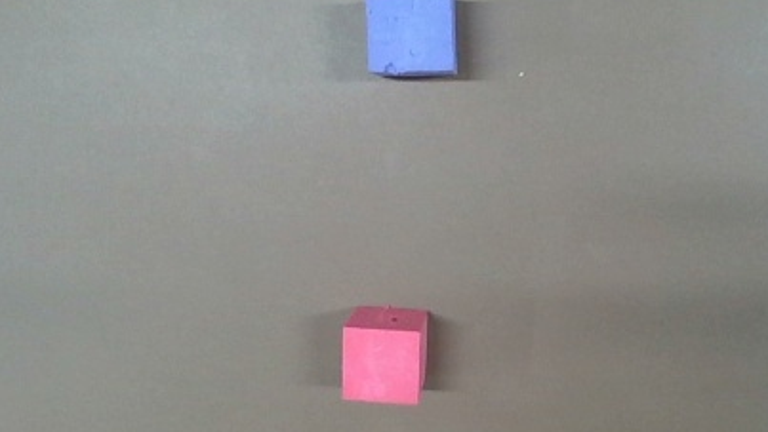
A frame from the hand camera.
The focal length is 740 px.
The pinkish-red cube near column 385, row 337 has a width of 0.063 meters.
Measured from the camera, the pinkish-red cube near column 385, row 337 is 0.563 meters away.
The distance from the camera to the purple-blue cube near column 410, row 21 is 0.523 meters.
